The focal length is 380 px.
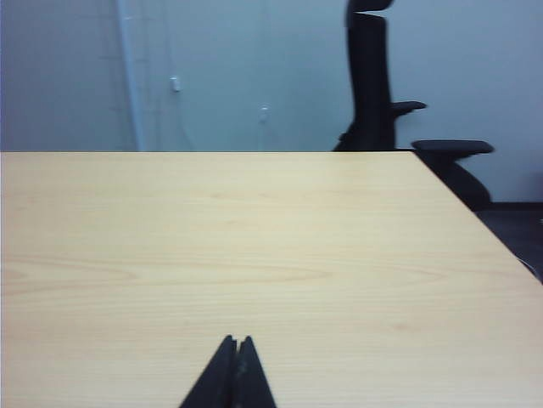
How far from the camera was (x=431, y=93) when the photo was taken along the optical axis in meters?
1.975

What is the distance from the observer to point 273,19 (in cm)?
188.3

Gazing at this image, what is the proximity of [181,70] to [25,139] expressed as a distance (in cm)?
97.7

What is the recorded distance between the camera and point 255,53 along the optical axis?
77.11 inches

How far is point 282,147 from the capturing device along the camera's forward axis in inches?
85.04

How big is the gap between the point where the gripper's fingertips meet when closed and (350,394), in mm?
214

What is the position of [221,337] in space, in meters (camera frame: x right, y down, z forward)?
(-0.046, 0.113, 0.323)

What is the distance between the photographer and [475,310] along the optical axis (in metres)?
0.358

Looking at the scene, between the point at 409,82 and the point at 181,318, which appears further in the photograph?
the point at 409,82

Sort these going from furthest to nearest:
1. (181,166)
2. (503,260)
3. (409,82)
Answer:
(409,82)
(181,166)
(503,260)

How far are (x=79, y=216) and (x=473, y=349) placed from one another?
18.82 inches

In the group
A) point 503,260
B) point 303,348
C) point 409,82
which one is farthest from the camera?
point 409,82

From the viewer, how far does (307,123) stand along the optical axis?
210.1 cm

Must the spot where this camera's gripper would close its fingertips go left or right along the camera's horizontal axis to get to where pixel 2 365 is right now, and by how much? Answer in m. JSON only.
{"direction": "left", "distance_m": 0.200}

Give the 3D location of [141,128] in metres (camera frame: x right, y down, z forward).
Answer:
(-0.743, -0.406, 2.128)

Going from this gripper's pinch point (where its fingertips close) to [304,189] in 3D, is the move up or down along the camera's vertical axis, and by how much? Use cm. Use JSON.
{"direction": "up", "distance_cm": 5.7}

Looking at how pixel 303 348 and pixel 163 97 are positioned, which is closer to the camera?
pixel 303 348

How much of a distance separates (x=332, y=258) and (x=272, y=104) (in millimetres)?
1738

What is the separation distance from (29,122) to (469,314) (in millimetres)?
2387

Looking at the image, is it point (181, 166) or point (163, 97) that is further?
point (163, 97)

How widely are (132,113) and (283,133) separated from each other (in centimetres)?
82.1

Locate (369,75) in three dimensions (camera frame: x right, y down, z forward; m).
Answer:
(0.315, -0.432, 1.312)

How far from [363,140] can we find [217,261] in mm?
1084

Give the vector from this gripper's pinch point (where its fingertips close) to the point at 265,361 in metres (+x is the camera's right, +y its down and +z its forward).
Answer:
(0.001, 0.086, 0.206)

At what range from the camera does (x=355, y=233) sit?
0.481m

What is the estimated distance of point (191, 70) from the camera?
2000 mm

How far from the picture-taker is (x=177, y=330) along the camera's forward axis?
0.331m
